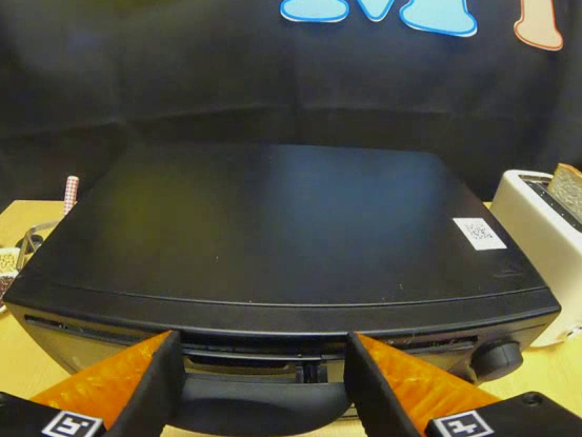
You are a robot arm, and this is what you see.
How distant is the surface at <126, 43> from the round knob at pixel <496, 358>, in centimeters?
Close to 62.5cm.
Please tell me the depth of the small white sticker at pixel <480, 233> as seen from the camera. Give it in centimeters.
About 21.0cm.
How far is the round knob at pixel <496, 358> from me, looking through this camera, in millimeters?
156mm or so.
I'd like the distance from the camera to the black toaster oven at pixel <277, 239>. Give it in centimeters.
Around 19.6cm.
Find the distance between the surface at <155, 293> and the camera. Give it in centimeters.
About 15.3cm.
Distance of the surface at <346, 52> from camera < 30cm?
No
